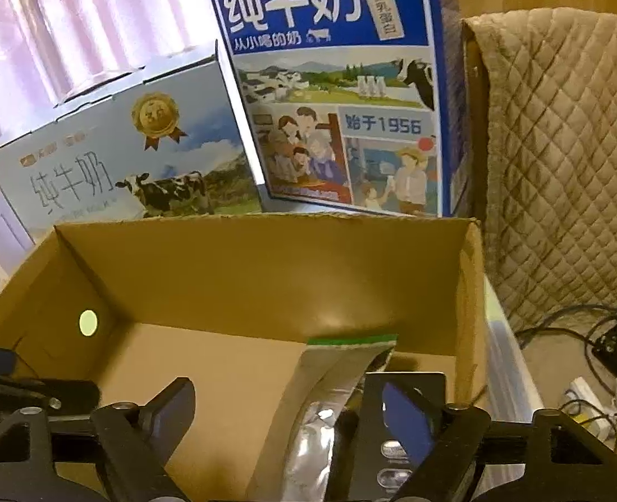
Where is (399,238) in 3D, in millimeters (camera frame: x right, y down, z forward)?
(52, -7, 239)

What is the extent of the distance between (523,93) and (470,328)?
14.66 inches

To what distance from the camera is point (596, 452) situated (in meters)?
0.063

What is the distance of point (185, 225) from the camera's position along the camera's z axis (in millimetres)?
280

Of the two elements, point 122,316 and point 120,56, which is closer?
point 122,316

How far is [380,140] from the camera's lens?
390 mm

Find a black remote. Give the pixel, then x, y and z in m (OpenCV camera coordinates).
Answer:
(394, 470), at (0.040, 0.099, 0.170)

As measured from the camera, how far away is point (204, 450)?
10.95 inches

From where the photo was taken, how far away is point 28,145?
350 mm

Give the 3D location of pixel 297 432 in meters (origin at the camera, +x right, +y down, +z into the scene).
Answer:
(-0.006, 0.103, 0.225)

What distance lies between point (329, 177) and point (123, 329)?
0.267m

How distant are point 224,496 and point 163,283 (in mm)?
175

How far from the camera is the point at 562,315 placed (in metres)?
0.630

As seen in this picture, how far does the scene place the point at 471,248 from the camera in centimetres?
20.7

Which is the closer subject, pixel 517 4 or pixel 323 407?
pixel 323 407

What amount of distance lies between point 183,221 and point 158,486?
23.4 centimetres

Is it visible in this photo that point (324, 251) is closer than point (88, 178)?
Yes

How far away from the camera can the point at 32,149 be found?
0.353 m
